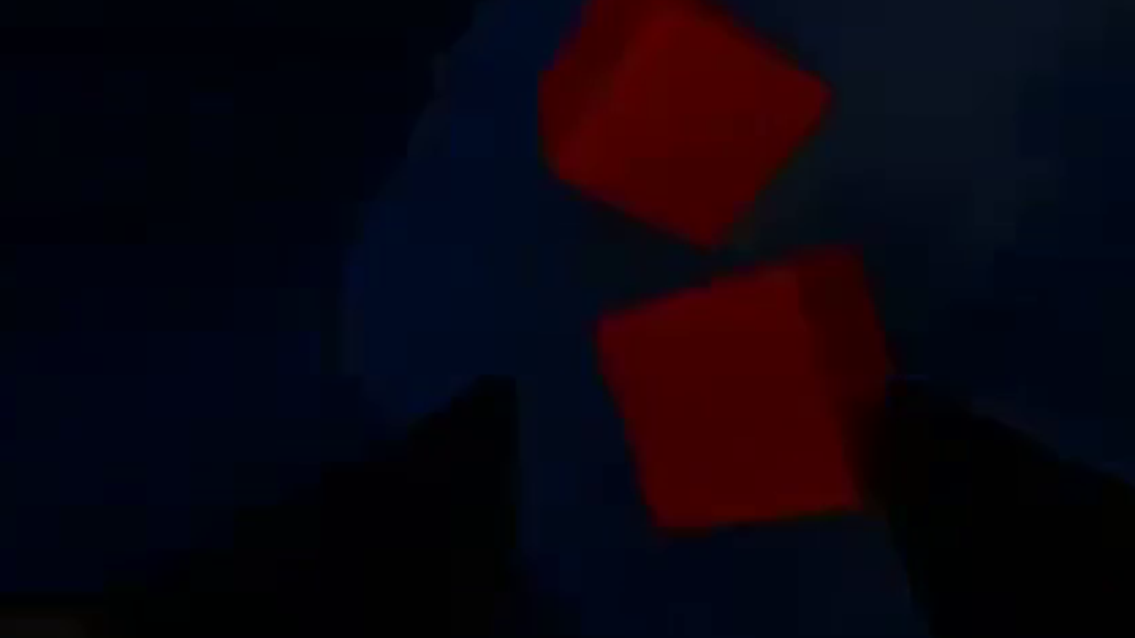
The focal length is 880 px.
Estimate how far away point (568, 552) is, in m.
0.146
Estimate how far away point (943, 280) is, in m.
0.110
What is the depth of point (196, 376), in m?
0.149
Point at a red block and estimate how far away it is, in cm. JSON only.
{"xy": [682, 107], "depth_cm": 10.7}
